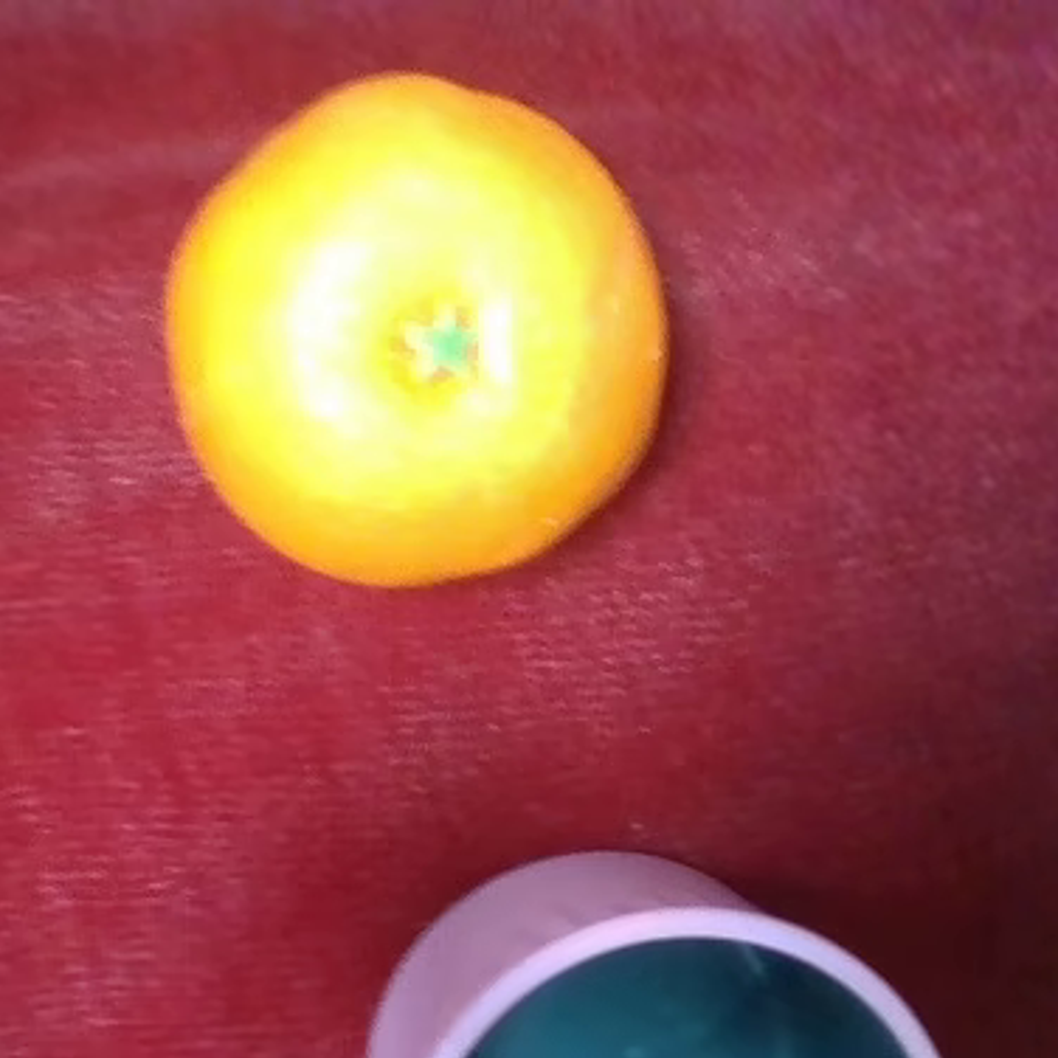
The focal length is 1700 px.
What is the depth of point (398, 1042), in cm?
27.5
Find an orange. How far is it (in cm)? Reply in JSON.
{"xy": [420, 316], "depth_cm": 23.5}
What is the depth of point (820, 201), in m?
0.294
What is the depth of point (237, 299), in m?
0.241
